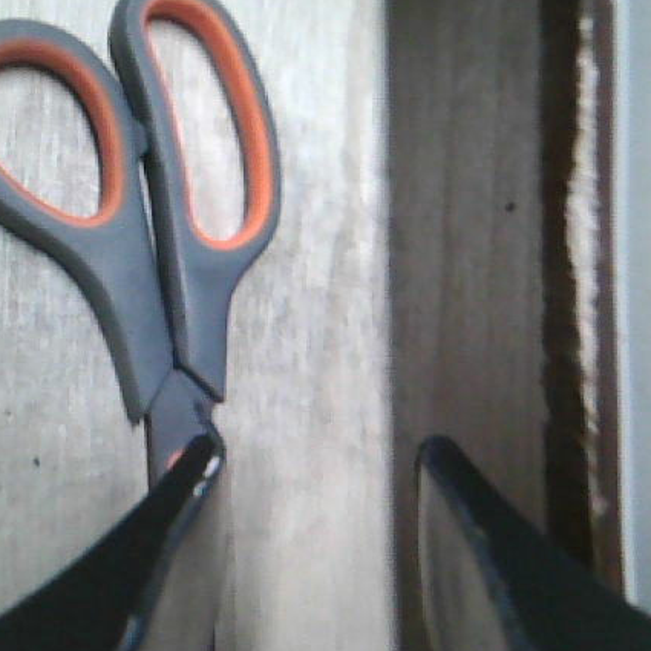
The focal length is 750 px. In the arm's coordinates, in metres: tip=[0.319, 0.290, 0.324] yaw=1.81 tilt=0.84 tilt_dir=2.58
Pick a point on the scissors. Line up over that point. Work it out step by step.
Scissors: at (129, 195)
Going straight down, the gripper lands at: (124, 474)
Offset right in the picture ≈ -0.007 m
Offset up in the picture ≈ 0.065 m
Picture right, in the arm's axes = (cos(yaw), sin(yaw)) = (cos(1.81), sin(1.81)) = (-0.237, 0.972)
Picture up, in the arm's axes = (-sin(yaw), cos(yaw)) = (-0.972, -0.237)
Move = offset right × picture right + offset up × picture up = -0.007 × (-0.237, 0.972) + 0.065 × (-0.972, -0.237) = (-0.062, -0.022) m
Goal = tip + move = (0.319, 0.290) + (-0.062, -0.022) = (0.257, 0.268) m
Distance to move = √((-0.062)² + (-0.022)²) = 0.066 m
Lined up before the move (within 0.02 m)? 0.066 ≥ 0.02, so no
